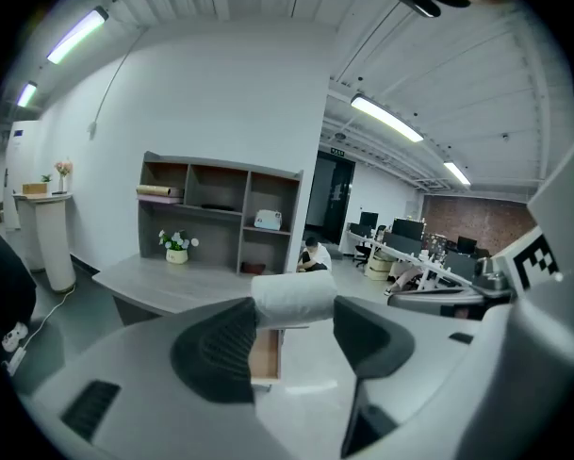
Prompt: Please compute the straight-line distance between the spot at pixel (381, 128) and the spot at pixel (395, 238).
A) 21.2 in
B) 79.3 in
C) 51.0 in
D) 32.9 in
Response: B

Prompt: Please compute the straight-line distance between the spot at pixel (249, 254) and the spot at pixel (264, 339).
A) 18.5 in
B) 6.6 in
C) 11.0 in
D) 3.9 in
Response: A

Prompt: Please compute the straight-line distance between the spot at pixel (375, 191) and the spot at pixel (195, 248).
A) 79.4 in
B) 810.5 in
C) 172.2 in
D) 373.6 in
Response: C

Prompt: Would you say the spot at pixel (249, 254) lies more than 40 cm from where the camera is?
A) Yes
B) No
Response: A

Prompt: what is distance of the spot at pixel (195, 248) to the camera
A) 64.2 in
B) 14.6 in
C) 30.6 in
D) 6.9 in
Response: C

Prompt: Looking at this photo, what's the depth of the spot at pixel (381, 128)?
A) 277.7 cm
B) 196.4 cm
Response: B

